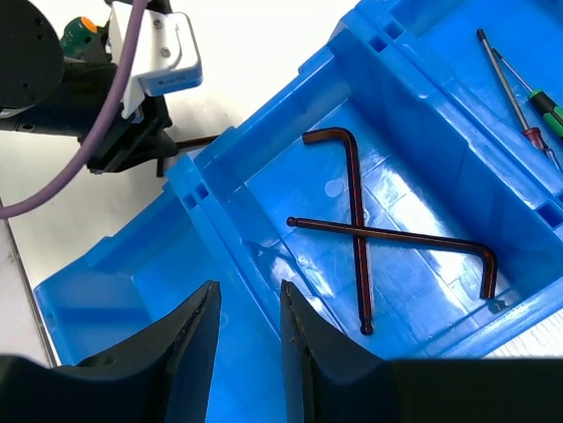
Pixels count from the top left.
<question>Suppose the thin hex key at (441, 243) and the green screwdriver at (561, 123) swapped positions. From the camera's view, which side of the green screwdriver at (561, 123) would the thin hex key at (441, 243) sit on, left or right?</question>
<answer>Right.</answer>
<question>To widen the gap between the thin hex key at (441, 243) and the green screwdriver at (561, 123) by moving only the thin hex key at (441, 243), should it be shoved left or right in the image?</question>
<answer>Left.</answer>
